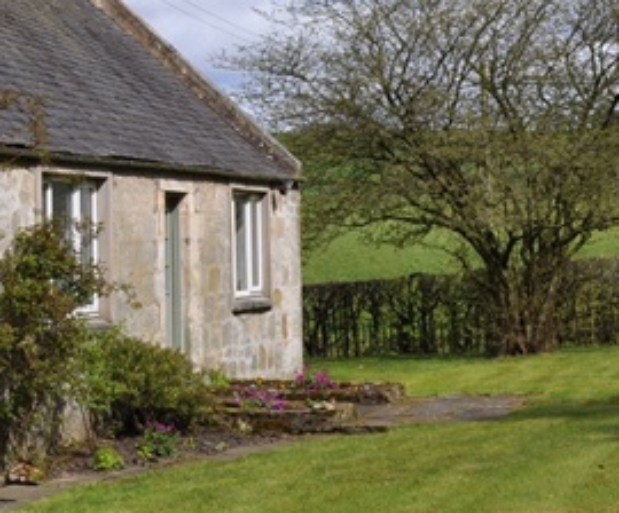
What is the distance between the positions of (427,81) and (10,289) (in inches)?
581

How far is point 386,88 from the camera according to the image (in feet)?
88.5

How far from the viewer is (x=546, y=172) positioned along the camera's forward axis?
2627 centimetres

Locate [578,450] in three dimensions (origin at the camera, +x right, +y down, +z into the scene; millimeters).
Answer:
(2401, 1724, 13013)

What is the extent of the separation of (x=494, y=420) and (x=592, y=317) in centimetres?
1362

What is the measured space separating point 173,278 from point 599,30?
39.6 feet

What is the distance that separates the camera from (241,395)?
17153 mm

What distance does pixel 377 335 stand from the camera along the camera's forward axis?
30480 mm

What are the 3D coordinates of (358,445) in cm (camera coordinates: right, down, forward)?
(49, 186, 1452)

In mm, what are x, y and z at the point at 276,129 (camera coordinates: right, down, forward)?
(-639, -2442, 27917)

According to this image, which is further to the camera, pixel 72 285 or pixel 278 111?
pixel 278 111

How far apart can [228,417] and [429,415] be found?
2.53 meters

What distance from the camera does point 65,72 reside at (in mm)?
17598

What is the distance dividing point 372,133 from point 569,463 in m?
15.7

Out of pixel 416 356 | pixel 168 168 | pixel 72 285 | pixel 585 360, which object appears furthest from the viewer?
pixel 416 356

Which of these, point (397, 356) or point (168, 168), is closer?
point (168, 168)

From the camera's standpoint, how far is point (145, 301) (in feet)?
55.2

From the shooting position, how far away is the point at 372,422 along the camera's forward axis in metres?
16.5

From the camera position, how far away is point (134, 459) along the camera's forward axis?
47.9 ft

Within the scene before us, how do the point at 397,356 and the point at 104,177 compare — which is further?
the point at 397,356

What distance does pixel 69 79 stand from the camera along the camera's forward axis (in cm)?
1746

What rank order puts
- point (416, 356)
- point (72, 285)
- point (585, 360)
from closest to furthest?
point (72, 285)
point (585, 360)
point (416, 356)

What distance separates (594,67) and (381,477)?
16.6 metres
